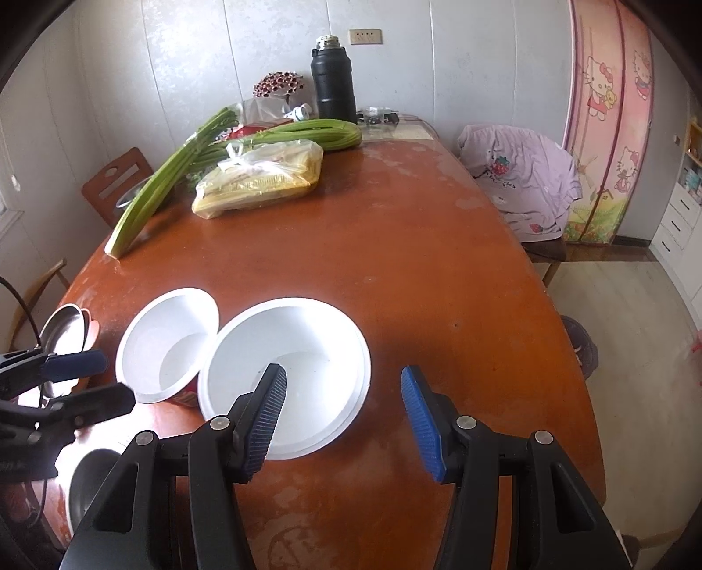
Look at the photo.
Prompt: Determine the distance from the spot at (415,271) to the spot at (400,400).
1) 5.4 inches
2) 7.7 inches
Response: 1) 5.4 inches

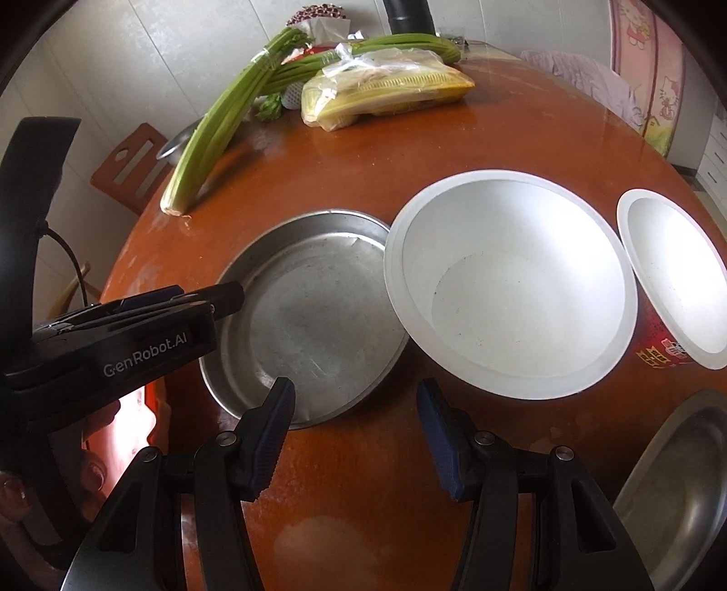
Prompt: Determine the distance from the spot at (478,323) to the spot at (565,273).
1) 2.2 inches
2) 10.2 inches
3) 1.0 inches
4) 4.7 inches
Response: 1) 2.2 inches

